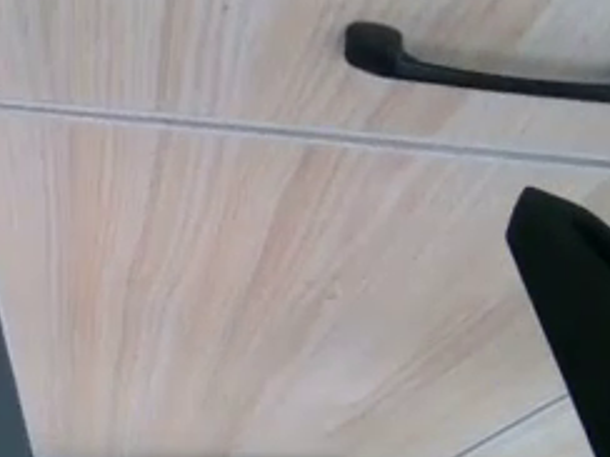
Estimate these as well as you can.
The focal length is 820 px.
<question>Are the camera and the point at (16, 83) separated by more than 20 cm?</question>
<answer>yes</answer>
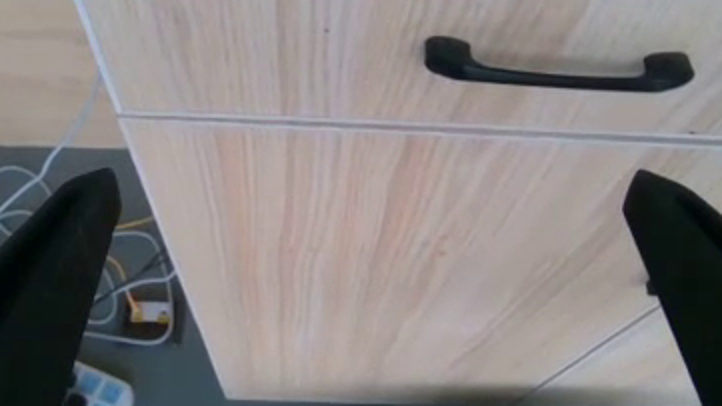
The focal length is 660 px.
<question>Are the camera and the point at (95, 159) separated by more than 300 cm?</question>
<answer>no</answer>
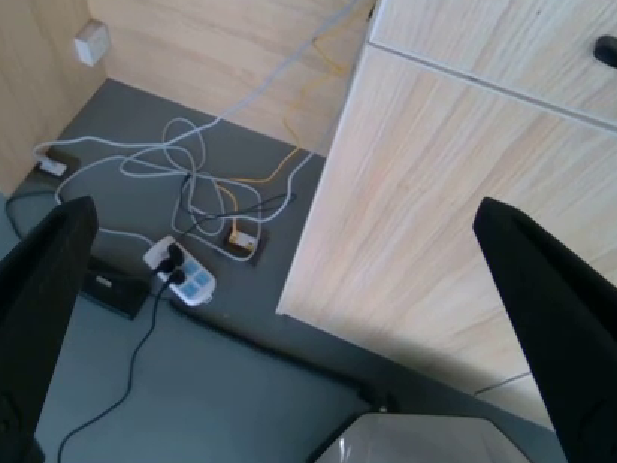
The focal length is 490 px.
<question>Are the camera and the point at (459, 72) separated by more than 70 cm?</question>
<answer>no</answer>
